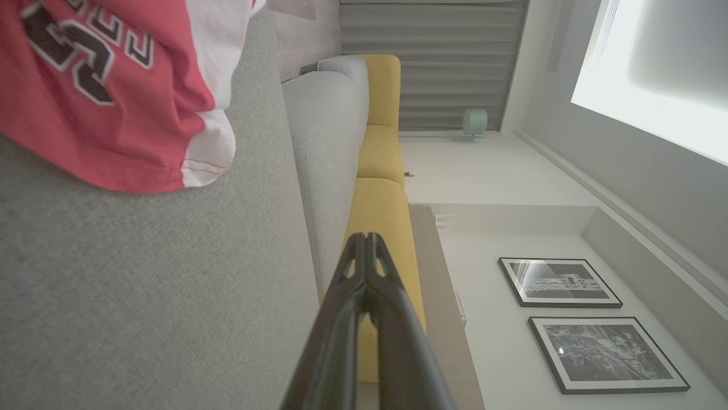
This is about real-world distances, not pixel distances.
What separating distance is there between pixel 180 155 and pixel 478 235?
2355mm

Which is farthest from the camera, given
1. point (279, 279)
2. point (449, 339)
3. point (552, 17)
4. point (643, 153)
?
point (552, 17)

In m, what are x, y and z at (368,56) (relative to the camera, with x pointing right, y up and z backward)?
(0.044, 1.536, -2.627)

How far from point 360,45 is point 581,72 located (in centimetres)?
230.3

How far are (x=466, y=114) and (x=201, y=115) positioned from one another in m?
3.561

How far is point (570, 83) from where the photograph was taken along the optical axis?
2.774 m

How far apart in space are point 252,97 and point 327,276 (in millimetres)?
659

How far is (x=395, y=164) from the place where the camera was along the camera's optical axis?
6.465 feet

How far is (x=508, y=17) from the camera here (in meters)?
3.067

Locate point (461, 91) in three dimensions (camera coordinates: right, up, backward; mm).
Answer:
(1247, 1604, -3515)

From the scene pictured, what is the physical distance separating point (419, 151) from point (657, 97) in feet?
6.294

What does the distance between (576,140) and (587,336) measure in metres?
2.044

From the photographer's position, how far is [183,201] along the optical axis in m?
0.170

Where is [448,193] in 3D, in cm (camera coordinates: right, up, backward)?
(69.2, 20.0, -227.0)

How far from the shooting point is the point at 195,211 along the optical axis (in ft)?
0.590

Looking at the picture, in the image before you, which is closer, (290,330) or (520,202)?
(290,330)

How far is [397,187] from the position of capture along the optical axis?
1738 mm

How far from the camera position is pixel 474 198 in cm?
219.9

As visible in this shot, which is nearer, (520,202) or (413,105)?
(520,202)

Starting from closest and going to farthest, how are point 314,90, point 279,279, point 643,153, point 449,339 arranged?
point 279,279
point 314,90
point 449,339
point 643,153

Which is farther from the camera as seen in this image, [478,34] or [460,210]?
[478,34]

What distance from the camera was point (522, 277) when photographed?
183.6cm

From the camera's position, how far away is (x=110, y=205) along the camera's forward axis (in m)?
0.124
